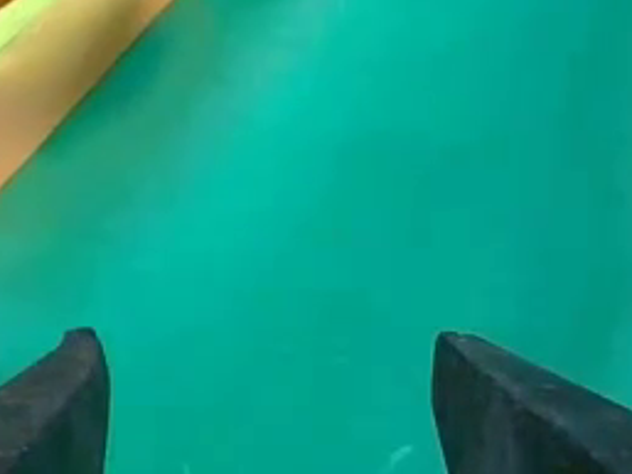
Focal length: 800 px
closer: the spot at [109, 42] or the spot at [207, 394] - the spot at [207, 394]
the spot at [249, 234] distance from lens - 0.37 m
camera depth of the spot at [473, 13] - 0.44 m
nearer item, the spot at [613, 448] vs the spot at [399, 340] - the spot at [613, 448]
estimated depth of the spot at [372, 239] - 0.36 m
